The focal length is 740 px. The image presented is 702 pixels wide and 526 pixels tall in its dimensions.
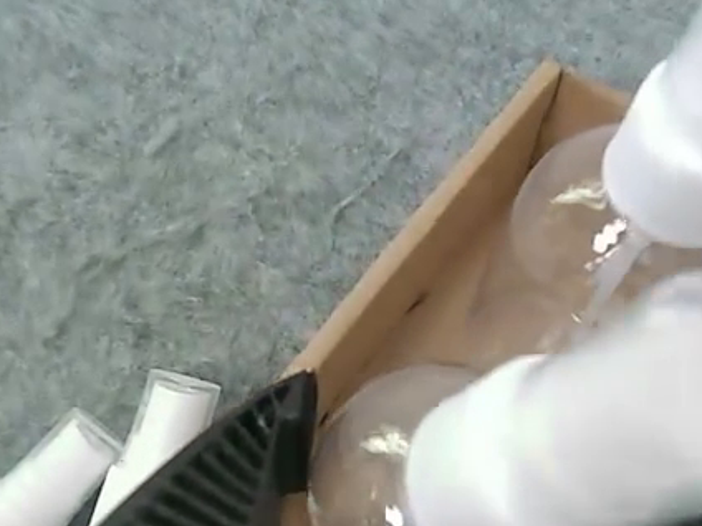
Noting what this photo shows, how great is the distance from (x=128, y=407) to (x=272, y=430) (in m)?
0.106

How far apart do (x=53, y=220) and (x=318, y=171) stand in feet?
0.269

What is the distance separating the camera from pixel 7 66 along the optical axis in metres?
0.257

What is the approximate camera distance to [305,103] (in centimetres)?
25.6

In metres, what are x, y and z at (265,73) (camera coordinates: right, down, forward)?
(-0.029, -0.065, 0.261)

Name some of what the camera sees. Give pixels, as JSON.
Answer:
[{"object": "cardboard box", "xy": [419, 263]}]

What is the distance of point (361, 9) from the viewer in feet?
0.903

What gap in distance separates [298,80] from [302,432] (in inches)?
6.54

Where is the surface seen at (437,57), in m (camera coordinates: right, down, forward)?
(0.031, -0.074, 0.267)

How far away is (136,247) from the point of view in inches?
9.11

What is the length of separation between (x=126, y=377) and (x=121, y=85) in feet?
0.333

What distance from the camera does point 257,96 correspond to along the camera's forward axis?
256mm

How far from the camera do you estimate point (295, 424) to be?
120 millimetres

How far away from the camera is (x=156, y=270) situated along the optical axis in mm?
228

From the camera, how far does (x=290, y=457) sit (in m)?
0.119
